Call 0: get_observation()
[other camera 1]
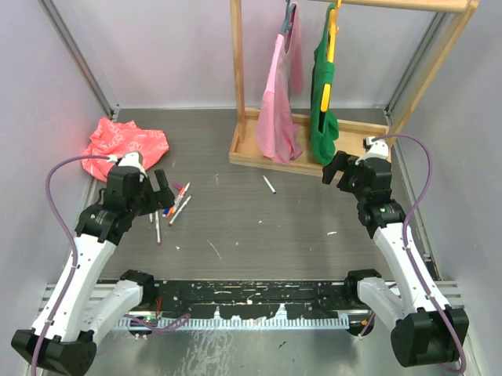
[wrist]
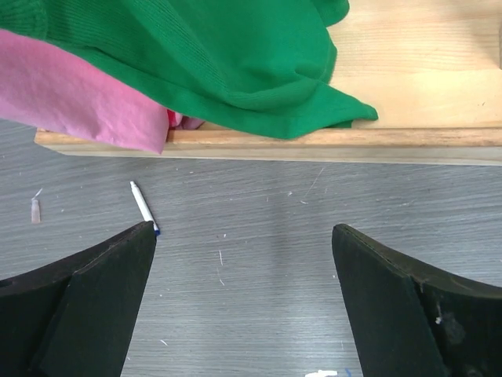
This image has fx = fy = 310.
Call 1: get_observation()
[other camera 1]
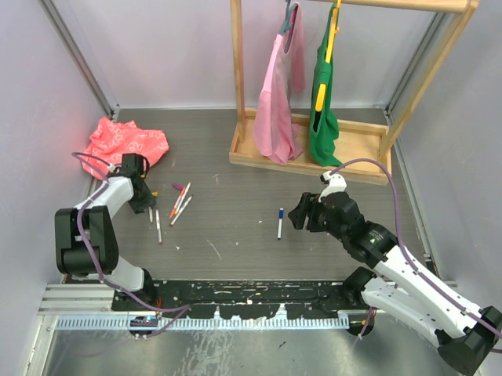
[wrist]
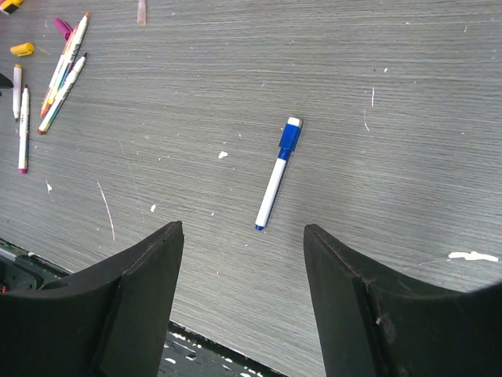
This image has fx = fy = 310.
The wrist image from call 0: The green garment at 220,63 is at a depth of 221 millimetres.
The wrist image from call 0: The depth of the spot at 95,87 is 273 millimetres.
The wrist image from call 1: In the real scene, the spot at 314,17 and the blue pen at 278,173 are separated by 154 millimetres, point to point.
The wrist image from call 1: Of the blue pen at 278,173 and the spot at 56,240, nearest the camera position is the blue pen at 278,173.
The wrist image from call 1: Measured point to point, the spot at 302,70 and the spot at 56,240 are 387 millimetres apart.
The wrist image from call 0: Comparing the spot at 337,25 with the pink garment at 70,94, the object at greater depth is the spot at 337,25.
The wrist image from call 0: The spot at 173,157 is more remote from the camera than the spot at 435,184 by 99 millimetres.
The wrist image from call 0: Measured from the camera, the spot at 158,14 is 166 millimetres away.
